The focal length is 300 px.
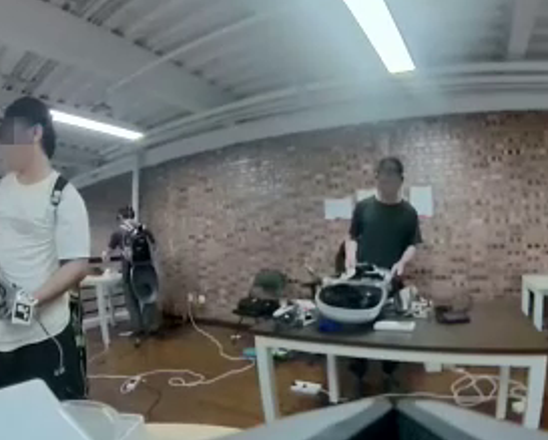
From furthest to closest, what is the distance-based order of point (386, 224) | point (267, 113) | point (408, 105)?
point (267, 113) > point (408, 105) > point (386, 224)

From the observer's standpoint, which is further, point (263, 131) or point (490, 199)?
point (263, 131)

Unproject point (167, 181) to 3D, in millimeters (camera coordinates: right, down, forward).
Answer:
(-1545, -553, 4616)

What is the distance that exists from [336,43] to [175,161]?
9.230ft

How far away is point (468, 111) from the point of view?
94.76 inches

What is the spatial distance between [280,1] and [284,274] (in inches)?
101.05

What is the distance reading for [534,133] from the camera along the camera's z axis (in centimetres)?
205.2

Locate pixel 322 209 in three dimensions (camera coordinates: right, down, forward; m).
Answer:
(0.495, -0.111, 3.202)

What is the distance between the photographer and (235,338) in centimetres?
333.8

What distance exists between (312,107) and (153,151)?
269.4cm

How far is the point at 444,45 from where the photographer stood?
231.3cm

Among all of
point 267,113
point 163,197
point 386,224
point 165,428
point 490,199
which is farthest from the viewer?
point 163,197

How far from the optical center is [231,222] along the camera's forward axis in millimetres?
3872

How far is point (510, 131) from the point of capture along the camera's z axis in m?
2.184

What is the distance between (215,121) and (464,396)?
3.785m

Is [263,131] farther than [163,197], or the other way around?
[163,197]

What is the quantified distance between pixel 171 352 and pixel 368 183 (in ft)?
8.545

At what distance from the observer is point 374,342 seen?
3.203 ft

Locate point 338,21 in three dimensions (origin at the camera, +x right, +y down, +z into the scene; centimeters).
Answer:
(42.3, -166.8, 231.6)

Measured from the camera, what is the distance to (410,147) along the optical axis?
2.724 metres

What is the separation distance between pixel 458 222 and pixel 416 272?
633 millimetres

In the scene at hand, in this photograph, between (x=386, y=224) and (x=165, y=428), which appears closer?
(x=165, y=428)

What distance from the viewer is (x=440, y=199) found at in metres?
2.523
